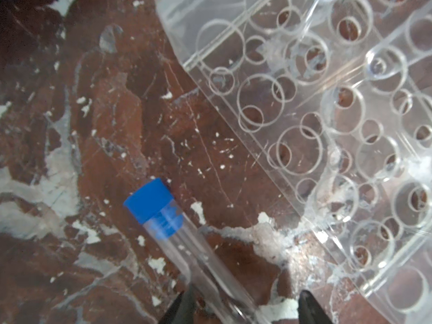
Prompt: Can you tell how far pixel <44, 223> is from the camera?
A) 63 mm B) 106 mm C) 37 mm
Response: B)

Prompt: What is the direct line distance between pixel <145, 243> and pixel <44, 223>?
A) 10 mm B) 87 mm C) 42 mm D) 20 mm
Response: C)

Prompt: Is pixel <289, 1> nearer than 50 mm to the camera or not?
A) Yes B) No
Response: B)

